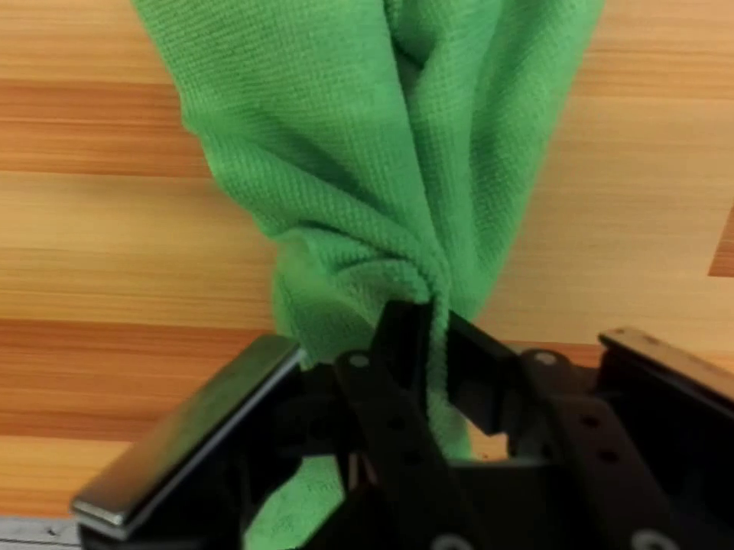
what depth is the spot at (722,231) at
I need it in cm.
approx. 20.2 cm

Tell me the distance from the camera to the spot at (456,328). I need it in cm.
approx. 15.0 cm

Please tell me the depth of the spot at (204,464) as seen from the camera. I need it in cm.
approx. 9.0 cm

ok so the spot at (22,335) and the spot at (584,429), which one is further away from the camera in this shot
the spot at (22,335)

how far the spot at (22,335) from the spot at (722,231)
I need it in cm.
approx. 26.4 cm

